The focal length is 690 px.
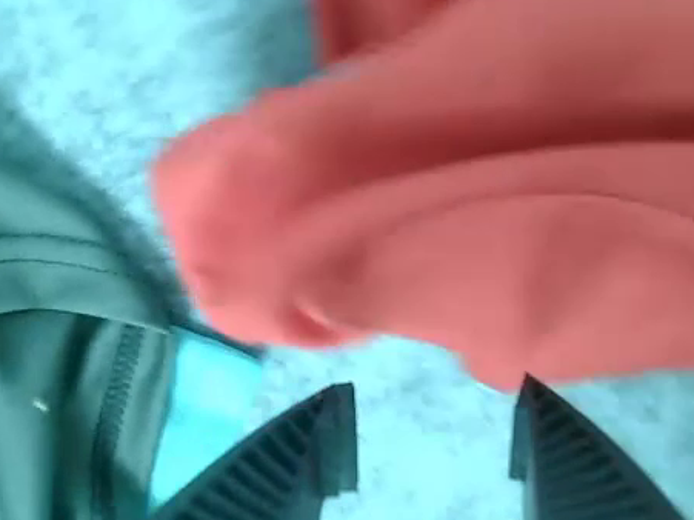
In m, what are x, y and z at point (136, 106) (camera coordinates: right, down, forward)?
(-0.051, -0.037, 0.175)

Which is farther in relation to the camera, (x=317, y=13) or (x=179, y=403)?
(x=179, y=403)

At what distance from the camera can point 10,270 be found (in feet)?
0.563

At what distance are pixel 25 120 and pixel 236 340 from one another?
0.249 feet

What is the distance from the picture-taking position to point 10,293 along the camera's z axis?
172 millimetres

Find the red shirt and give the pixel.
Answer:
[567,223]

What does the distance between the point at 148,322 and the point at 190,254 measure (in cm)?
3.5

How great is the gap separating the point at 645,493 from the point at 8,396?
0.461 feet

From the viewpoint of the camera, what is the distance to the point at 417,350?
194 millimetres

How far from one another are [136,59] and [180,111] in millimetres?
15

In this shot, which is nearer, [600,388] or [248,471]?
[248,471]

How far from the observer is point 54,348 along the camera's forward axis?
175 millimetres

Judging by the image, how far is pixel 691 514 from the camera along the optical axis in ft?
0.679

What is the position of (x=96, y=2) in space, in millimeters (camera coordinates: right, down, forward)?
(-57, -59, 167)

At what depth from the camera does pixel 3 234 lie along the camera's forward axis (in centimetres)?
17.2

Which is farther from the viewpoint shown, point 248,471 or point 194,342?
point 194,342

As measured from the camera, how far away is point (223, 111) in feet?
0.570

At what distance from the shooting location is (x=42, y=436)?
0.169 m
